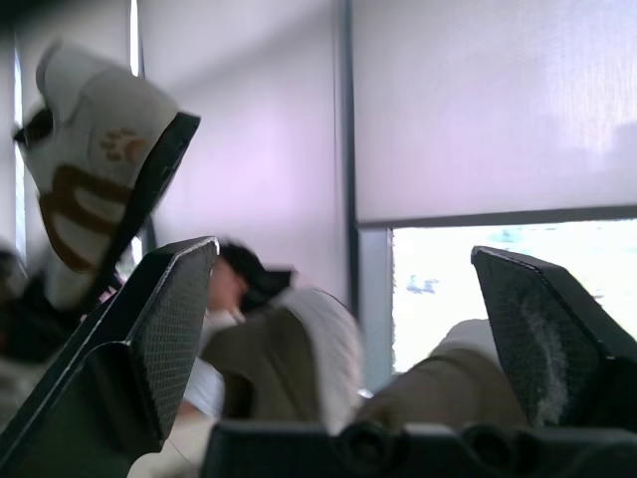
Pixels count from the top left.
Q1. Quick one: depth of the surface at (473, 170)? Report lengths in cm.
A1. I'd say 95.4 cm.

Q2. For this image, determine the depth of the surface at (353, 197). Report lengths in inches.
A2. Maybe 46.7 in.

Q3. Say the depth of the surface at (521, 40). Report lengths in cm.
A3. 87.2 cm or so.

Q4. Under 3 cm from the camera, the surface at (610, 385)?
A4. Nope

